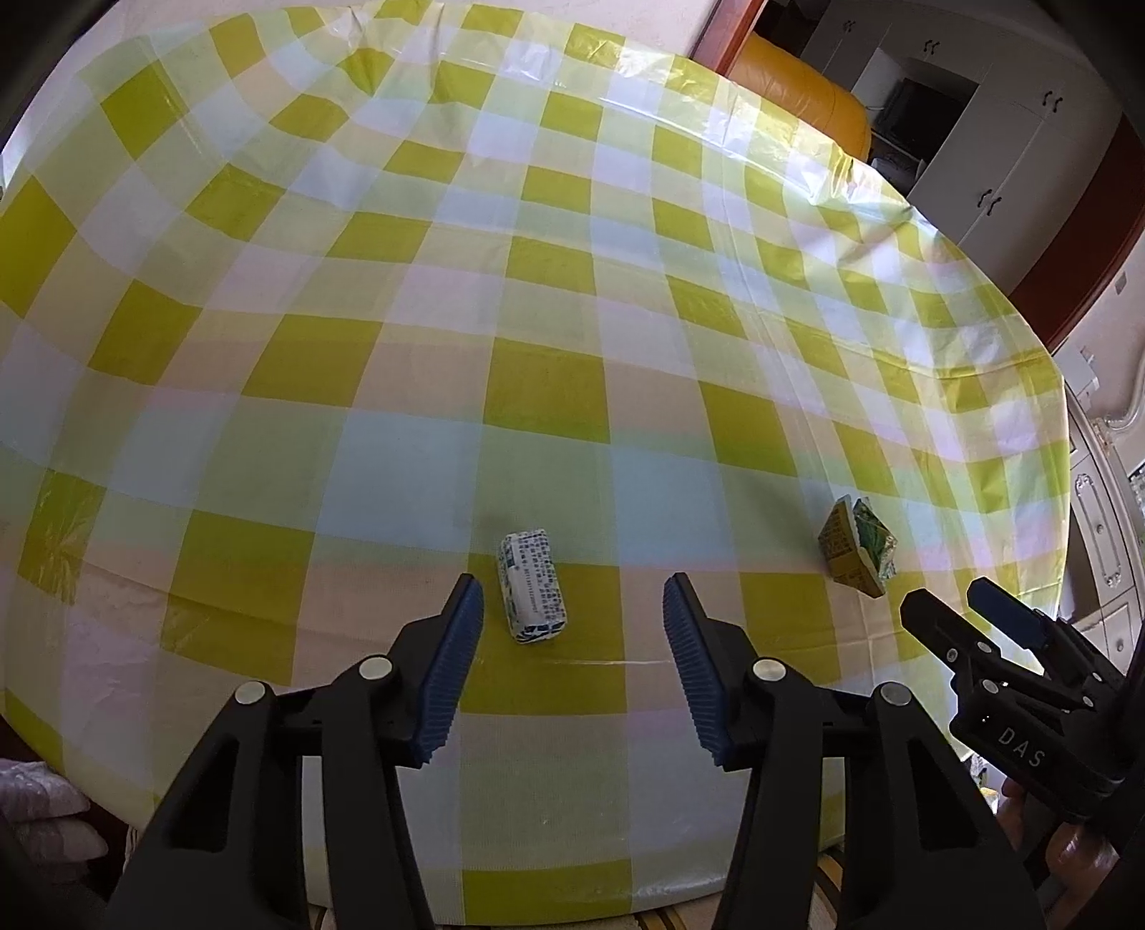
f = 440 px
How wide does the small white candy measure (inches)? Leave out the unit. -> 0.7
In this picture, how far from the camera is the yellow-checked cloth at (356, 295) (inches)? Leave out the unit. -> 7.9
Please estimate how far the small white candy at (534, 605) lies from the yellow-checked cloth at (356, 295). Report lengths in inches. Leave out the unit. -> 7.3
